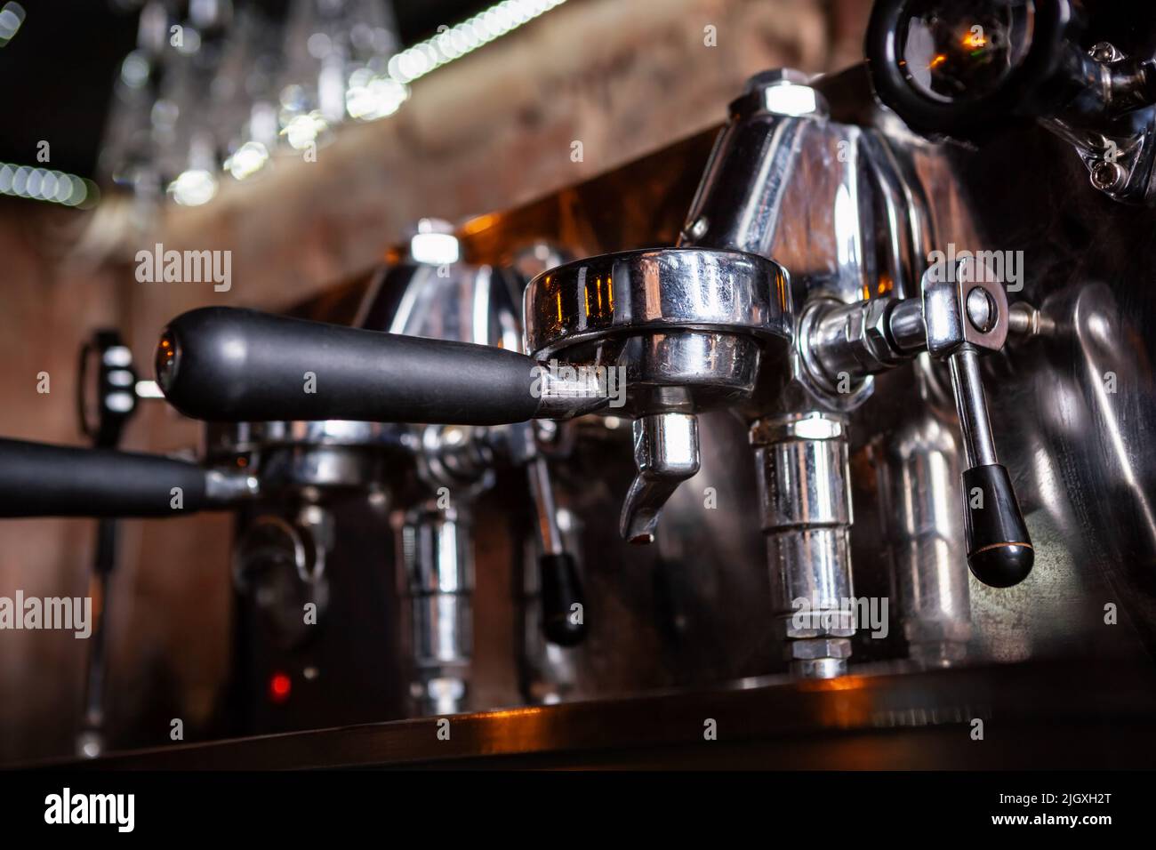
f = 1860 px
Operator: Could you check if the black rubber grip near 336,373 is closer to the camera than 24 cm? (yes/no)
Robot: No.
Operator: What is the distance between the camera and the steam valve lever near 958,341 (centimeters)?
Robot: About 56.8 cm.
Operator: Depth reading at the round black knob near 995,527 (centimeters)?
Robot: About 54.1 cm.
